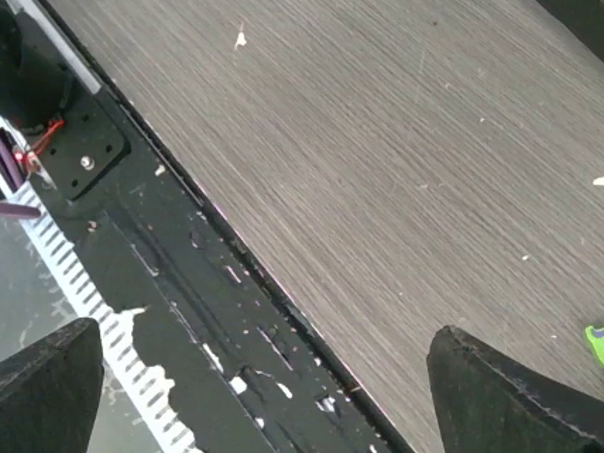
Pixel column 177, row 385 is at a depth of 16.6 inches.
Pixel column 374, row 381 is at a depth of 15.1 inches.
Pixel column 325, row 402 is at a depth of 15.4 inches.
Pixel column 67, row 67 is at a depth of 20.7 inches.
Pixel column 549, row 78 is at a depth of 15.7 inches.
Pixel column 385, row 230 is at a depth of 16.0 inches.
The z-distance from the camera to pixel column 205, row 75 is 19.2 inches.
